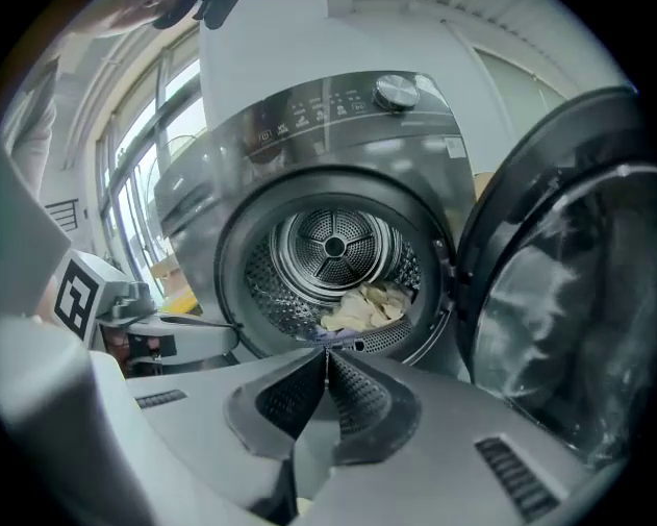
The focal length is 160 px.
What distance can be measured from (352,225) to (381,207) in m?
0.490

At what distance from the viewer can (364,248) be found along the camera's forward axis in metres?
0.715

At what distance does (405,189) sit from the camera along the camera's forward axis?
19.9cm

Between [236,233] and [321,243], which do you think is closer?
[236,233]

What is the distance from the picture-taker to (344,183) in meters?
0.204

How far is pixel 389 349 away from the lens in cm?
31.9

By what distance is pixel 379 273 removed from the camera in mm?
707

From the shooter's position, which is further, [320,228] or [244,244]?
[320,228]

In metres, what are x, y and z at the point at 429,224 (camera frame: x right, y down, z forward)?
(0.155, -0.060, 0.216)

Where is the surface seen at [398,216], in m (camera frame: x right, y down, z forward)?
(0.103, -0.070, 0.218)

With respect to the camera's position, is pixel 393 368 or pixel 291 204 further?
pixel 291 204

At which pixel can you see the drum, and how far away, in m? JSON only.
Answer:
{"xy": [334, 249], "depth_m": 0.732}

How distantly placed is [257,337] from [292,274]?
0.424m

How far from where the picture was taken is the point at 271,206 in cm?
22.2

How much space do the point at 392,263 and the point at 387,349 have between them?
432mm

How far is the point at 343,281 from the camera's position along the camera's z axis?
2.496 ft

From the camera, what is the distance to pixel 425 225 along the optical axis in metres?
0.217

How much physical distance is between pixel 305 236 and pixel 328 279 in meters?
0.234
